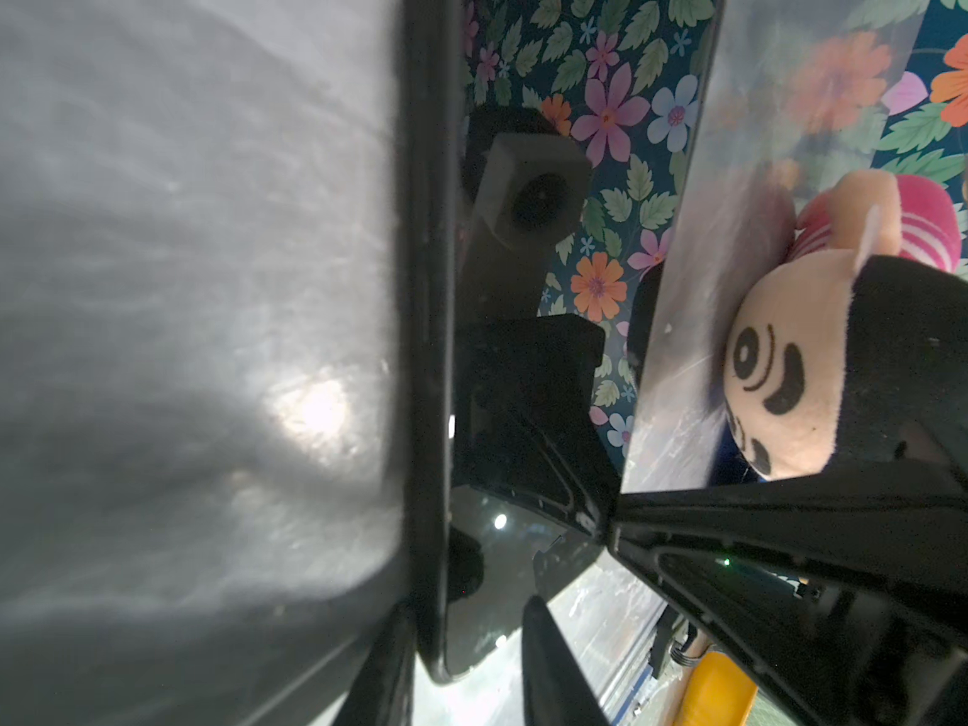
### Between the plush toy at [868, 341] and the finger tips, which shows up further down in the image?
the finger tips

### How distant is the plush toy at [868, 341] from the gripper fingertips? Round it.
18 cm

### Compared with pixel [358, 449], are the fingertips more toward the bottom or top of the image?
bottom

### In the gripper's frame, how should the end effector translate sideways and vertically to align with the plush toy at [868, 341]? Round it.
right 15 cm / up 3 cm

